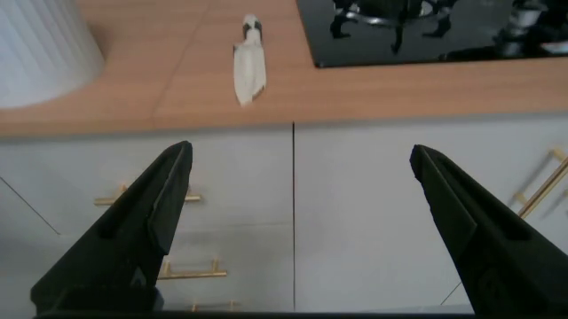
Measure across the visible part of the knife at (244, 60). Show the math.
Real size ≈ 3.9 cm
Edge pixels: (234, 60), (264, 60)
Size in the image = 264 − 234 = 30 px
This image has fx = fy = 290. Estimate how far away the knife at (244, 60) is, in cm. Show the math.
Depth = focal length × real size / size in the image = 290 × 3.9 / 30 = 37.7 cm
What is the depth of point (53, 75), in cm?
33.5
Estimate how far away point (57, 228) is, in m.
0.49
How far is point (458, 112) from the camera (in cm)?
34.4
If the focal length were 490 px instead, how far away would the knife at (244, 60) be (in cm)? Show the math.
Depth = focal length × real size / size in the image = 490 × 3.9 / 30 = 63.7 cm
